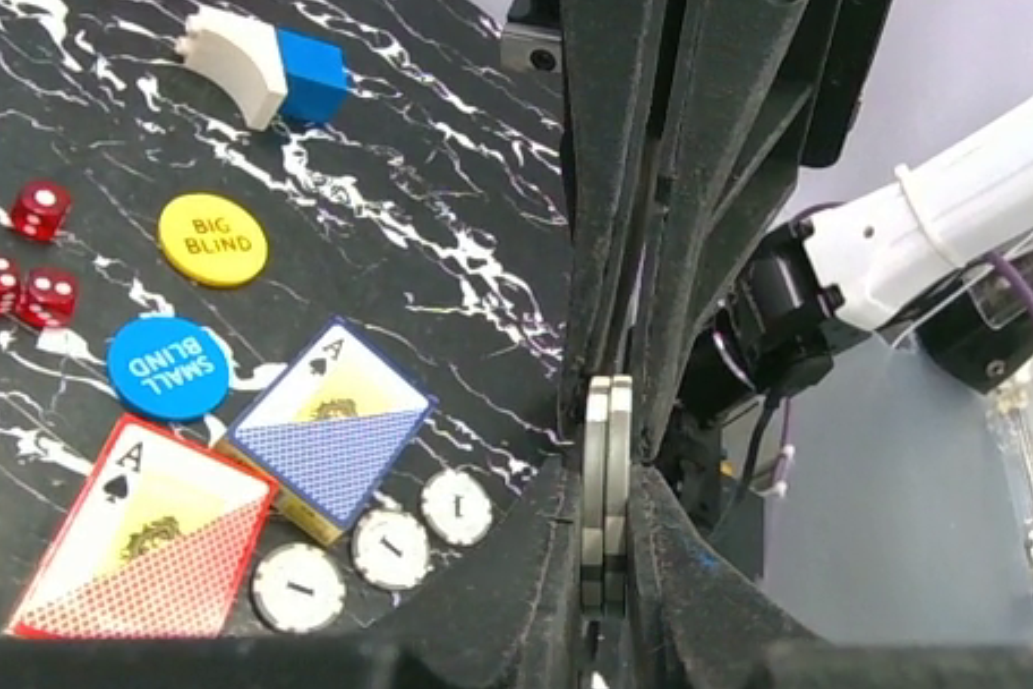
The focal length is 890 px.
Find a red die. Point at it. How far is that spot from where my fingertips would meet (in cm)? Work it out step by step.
Where the fingertips would meet: pixel (604, 483), depth ≈ 14.9 cm
Red die: pixel (39, 207), depth ≈ 36.5 cm
Forward = object depth − fingertip depth = 36.5 − 14.9 = 21.6 cm
Right of the fingertips ≈ -23.8 cm
Down from the fingertips ≈ -8.8 cm
Total distance = √(forward² + right² + down²) = √(21.6² + (-23.8)² + (-8.8)²) = 33.3 cm
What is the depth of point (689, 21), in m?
0.138
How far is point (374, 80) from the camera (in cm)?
56.7
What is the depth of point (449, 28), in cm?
64.7
